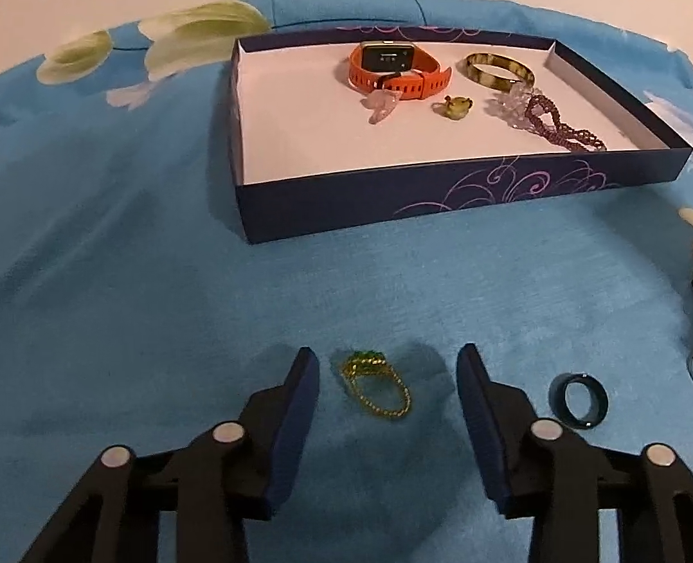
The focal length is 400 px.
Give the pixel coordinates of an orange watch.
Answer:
(394,67)

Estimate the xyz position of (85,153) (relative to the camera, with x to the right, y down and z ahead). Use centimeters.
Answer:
(-17.4, -7.9, 20.8)

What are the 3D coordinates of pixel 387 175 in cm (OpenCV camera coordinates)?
(1.6, -4.2, 15.3)

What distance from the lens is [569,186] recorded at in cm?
18.6

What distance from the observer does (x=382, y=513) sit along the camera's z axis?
0.104m

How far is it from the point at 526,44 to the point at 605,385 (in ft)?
1.044

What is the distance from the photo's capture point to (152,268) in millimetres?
157

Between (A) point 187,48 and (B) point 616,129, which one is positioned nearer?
(B) point 616,129

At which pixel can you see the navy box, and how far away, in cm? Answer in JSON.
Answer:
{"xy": [449, 202], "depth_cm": 17.5}

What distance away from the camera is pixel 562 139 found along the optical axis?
0.225m

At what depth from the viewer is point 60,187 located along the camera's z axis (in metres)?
0.187

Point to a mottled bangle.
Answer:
(498, 72)

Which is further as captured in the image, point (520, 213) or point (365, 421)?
point (520, 213)

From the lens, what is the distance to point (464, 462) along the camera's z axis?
0.371ft

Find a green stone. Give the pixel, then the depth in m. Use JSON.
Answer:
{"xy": [375, 388], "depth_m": 0.129}

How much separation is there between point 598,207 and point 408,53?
178 mm

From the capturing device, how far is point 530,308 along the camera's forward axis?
14.9cm

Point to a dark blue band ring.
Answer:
[577, 399]

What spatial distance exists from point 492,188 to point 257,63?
202mm

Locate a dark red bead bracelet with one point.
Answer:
(561, 125)

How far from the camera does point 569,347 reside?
137 mm

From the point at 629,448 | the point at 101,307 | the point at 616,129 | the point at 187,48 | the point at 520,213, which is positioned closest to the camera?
the point at 629,448

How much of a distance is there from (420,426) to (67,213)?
202mm
